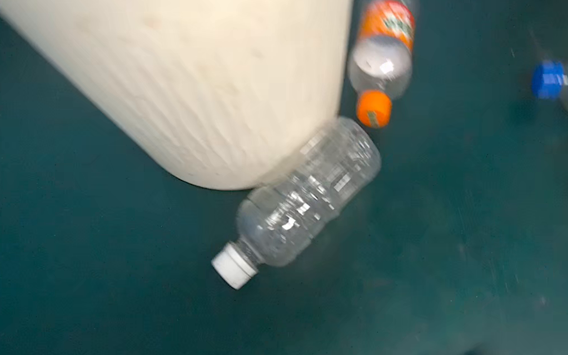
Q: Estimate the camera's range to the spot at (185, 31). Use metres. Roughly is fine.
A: about 0.20 m
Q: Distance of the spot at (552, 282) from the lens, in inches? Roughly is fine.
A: about 12 in
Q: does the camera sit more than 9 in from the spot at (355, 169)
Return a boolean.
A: true
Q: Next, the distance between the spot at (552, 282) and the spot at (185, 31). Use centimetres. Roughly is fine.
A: about 34 cm
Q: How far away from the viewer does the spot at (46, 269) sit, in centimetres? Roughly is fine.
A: about 36 cm
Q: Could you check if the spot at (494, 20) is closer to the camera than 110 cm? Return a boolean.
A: true
